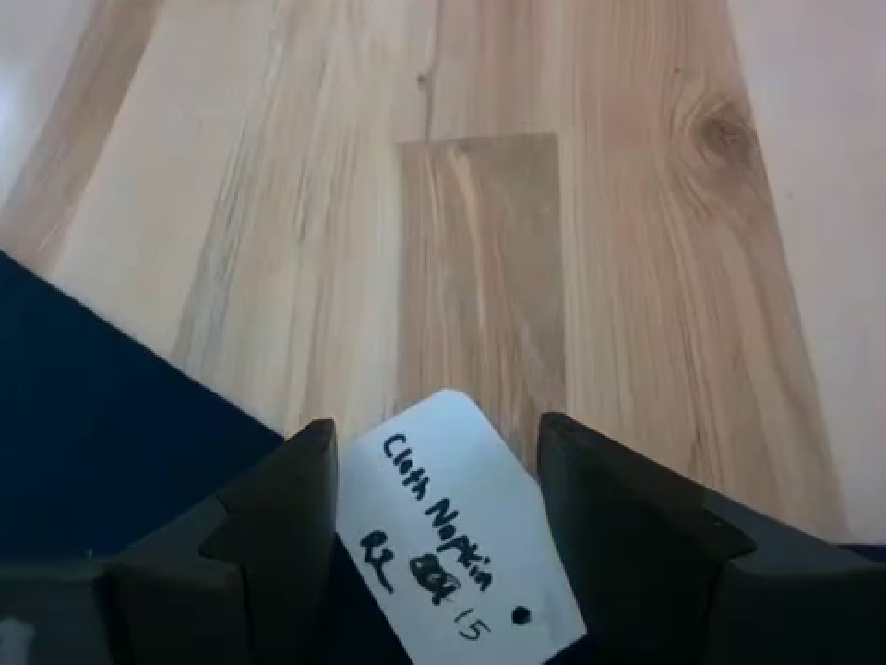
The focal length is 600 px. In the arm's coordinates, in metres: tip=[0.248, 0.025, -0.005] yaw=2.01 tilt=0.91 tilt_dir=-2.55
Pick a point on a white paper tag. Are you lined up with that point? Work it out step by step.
White paper tag: pixel (454, 536)
Going straight down, the gripper lands at: (436, 449)
Offset right in the image ≈ 0.002 m
Offset up in the image ≈ -0.016 m
Image right, in the arm's axes = (cos(yaw), sin(yaw)) = (cos(2.01), sin(2.01)) = (-0.425, 0.905)
Image up, in the arm's axes = (-sin(yaw), cos(yaw)) = (-0.905, -0.425)
Move = offset right × image right + offset up × image up = 0.002 × (-0.425, 0.905) + (-0.016) × (-0.905, -0.425) = (0.014, 0.009) m
Target = tip + move = (0.248, 0.025) + (0.014, 0.009) = (0.262, 0.034) m
Length of the move = √(0.014² + 0.009²) = 0.017 m
Lined up (within 0.02 m)? 0.017 < 0.02, so yes
